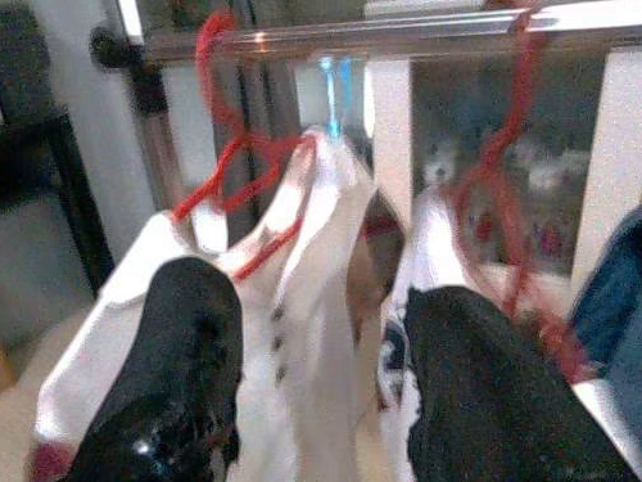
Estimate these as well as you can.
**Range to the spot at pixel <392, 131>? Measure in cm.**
It's roughly 80.6 cm from the lens.

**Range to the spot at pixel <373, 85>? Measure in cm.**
It's roughly 79.2 cm from the lens.

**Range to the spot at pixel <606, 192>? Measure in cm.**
It's roughly 65.6 cm from the lens.

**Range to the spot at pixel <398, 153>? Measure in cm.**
It's roughly 81.7 cm from the lens.

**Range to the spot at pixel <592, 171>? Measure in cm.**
It's roughly 65.5 cm from the lens.

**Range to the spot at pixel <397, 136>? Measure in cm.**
It's roughly 80.7 cm from the lens.

